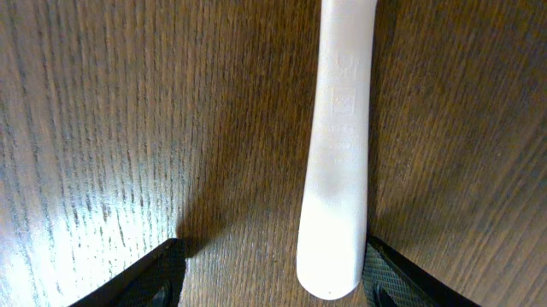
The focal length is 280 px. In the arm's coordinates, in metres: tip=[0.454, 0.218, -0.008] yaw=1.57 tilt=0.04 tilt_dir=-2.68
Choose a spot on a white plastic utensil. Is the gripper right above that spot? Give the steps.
White plastic utensil: pixel (333, 217)
Where the gripper would land: (271, 248)
Offset right in the picture ≈ 0.019 m
Offset up in the picture ≈ 0.017 m
Picture right, in the arm's axes = (cos(yaw), sin(yaw)) = (cos(1.57), sin(1.57)) = (0.001, 1.000)
Picture up, in the arm's axes = (-sin(yaw), cos(yaw)) = (-1.000, 0.001)
Move = offset right · picture right + offset up · picture up = 0.019 · (0.001, 1.000) + 0.017 · (-1.000, 0.001) = (-0.017, 0.019) m
Target = tip + move = (0.454, 0.218) + (-0.017, 0.019) = (0.437, 0.237) m
Length of the move = √((-0.017)² + 0.019²) = 0.025 m
Lined up (within 0.02 m)? 0.025 ≥ 0.02, so no
